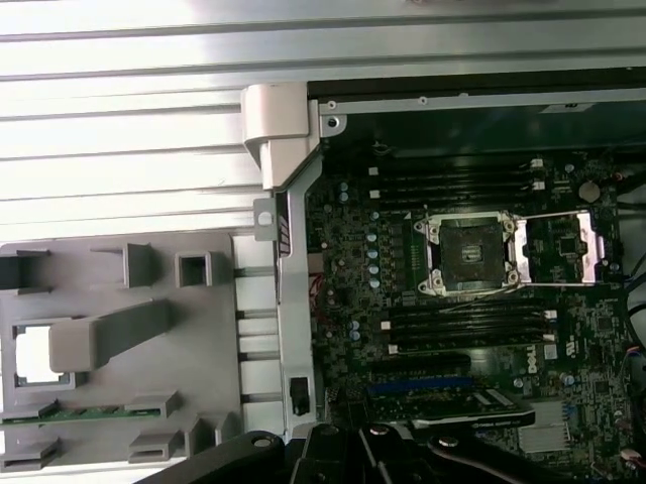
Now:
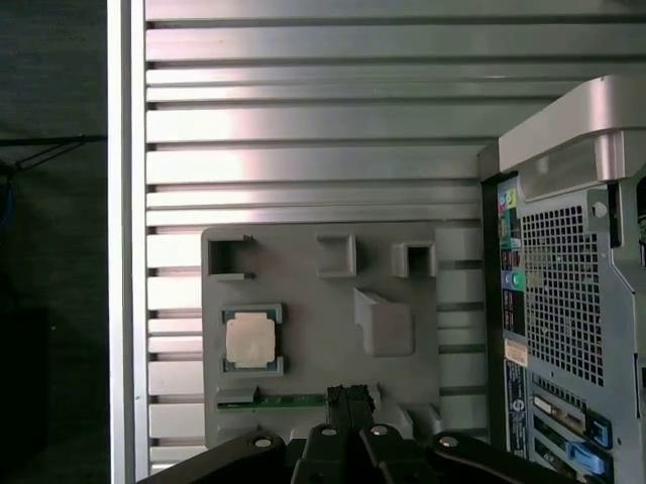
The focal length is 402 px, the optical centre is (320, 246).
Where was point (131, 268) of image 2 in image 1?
out of view
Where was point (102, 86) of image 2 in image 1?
hidden
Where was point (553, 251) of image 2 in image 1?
hidden
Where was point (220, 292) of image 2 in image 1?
[14, 307]
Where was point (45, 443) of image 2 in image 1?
out of view
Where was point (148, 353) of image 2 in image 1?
out of view
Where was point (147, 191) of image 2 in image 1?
out of view
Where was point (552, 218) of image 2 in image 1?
hidden
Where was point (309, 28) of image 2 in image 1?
[105, 40]
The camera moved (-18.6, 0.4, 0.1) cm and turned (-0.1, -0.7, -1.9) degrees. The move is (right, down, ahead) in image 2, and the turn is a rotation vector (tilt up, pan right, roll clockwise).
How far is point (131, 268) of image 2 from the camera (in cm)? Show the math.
In image 1: out of view, so can't triangulate
Estimated depth ≈ 38.4 cm
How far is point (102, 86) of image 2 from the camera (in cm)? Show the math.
In image 1: hidden, so can't triangulate
Estimated depth ≈ 124.3 cm
